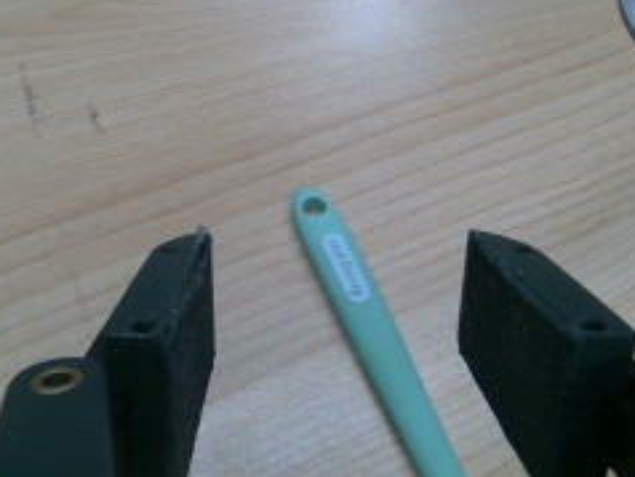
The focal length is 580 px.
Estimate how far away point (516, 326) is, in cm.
8.5
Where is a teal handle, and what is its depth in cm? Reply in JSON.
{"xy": [329, 243], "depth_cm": 17.5}
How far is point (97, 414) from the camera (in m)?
0.06
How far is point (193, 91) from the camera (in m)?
0.22
